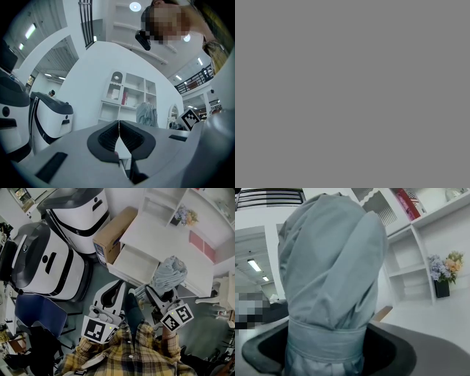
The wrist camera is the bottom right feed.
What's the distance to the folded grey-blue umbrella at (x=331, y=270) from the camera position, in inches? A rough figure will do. Somewhere near 3 in.
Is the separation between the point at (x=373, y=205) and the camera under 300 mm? no
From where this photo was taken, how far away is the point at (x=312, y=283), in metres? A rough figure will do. About 0.07 m from the camera.
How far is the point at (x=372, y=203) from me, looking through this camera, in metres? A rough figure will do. That's 0.56 m.
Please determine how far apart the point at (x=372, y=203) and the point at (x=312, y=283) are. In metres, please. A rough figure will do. They're about 0.76 m apart.
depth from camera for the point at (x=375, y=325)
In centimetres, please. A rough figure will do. 9 cm.
